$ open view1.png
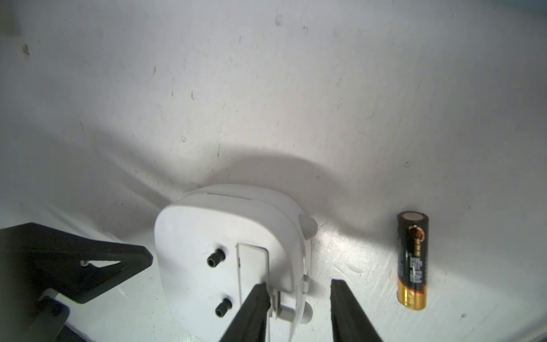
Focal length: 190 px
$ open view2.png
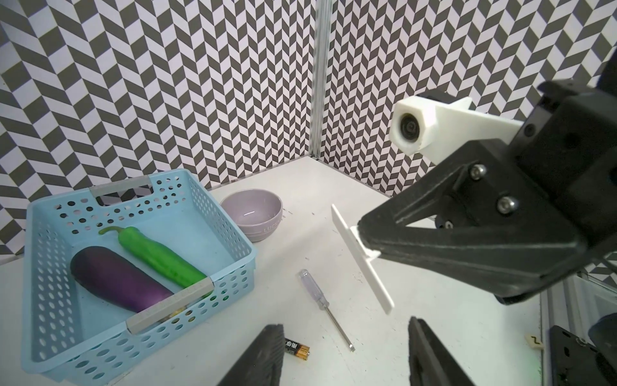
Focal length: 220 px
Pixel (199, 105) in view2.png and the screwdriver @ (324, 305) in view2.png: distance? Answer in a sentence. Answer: It comes to 18.6 inches.
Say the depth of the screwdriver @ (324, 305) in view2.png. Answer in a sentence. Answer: It's roughly 13.3 inches from the lens.
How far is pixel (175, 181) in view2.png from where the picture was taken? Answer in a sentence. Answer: It's about 17.8 inches away.
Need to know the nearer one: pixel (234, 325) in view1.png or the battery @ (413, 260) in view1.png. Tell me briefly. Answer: Looks like pixel (234, 325) in view1.png.
